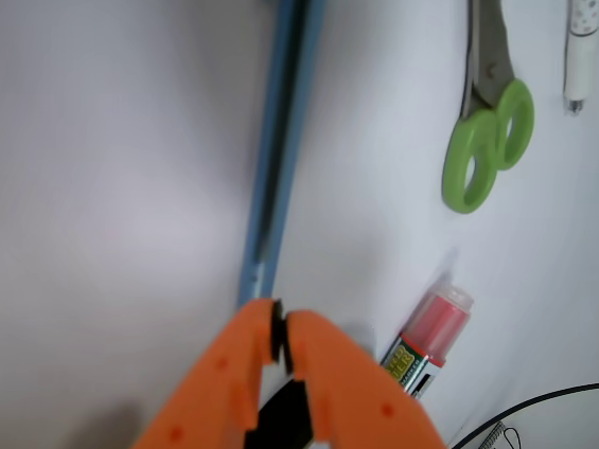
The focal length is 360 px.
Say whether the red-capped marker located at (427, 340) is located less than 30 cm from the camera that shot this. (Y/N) Y
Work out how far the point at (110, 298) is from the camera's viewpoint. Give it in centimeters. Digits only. 7.7
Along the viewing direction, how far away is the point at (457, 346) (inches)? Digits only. 9.5
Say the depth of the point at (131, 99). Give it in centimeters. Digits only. 6.5
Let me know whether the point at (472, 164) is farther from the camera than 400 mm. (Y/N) N
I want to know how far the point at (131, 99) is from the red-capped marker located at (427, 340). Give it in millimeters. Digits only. 147
